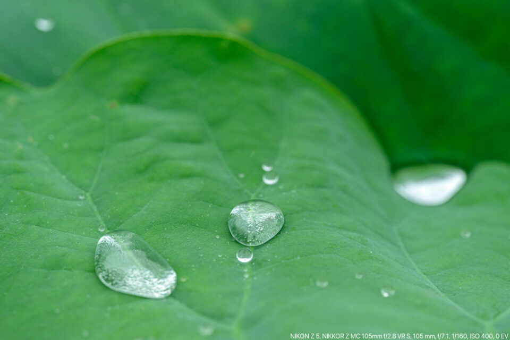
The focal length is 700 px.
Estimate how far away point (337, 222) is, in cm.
14.7
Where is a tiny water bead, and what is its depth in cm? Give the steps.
Location: (133, 265)
Edges: (98, 245), (173, 289)
Size in the image = sqrt((173 - 98)^2 + (289 - 245)^2) = 87 px
Actual size ≈ 1.6 cm
Distance from the camera = focal length * actual size / size in the image = 700 * 1.6 / 87 = 12.9 cm
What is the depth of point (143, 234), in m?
0.137
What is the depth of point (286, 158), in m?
0.164
